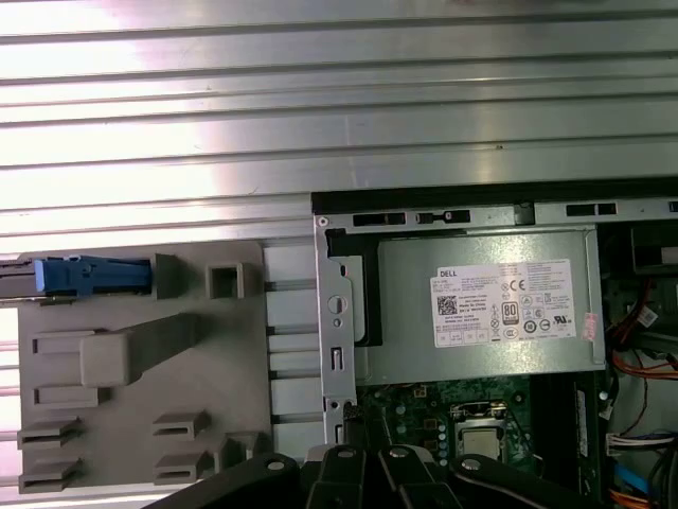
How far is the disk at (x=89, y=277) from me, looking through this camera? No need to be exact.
Somewhere near 252 millimeters.
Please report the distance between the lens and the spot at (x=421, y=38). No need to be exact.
391 millimeters, roughly.
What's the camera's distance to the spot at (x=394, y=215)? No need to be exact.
That's 215 millimeters.
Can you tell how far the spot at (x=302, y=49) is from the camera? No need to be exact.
It's roughly 388 millimeters from the lens.
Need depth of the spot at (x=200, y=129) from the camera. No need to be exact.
Roughly 383 millimeters from the viewpoint.
